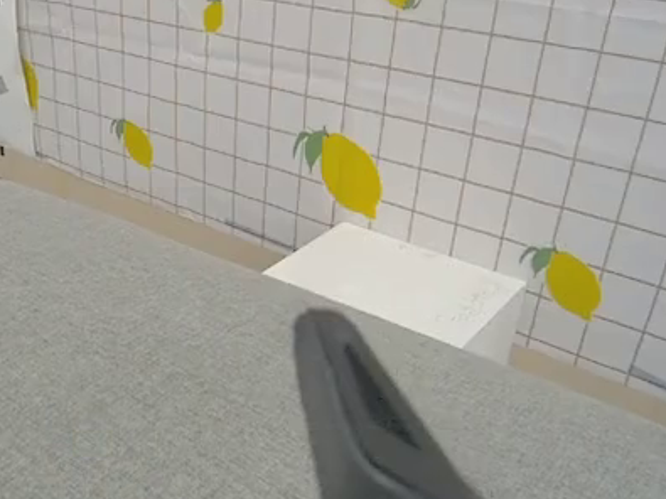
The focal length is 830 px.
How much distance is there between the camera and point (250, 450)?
12.97 inches

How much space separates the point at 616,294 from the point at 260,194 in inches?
16.58

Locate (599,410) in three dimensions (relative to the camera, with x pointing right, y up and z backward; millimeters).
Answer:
(112, -71, -409)

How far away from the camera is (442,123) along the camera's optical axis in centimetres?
93.5

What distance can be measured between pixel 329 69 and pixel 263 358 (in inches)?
25.10

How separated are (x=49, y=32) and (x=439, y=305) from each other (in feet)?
2.33

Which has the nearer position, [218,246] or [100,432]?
[100,432]

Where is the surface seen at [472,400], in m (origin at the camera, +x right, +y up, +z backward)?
(0.058, -0.066, -0.391)

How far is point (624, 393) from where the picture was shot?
94.6 centimetres

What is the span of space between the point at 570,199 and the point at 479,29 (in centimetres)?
18.8

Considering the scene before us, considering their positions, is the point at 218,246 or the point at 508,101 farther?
the point at 218,246

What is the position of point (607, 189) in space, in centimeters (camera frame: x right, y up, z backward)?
(24.7, 5.6, -87.8)

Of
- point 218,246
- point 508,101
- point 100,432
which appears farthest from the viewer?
point 218,246

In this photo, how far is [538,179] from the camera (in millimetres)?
908

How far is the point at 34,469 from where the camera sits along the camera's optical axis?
30.0 cm

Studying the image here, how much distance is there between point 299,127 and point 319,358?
943 millimetres

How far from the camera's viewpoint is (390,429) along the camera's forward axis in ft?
0.31

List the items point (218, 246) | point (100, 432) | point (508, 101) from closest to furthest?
point (100, 432), point (508, 101), point (218, 246)

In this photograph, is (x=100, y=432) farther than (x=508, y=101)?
No

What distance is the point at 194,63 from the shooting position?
1073 mm

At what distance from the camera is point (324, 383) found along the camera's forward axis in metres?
0.10

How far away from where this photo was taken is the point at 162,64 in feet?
3.62

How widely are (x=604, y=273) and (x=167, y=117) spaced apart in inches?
22.30
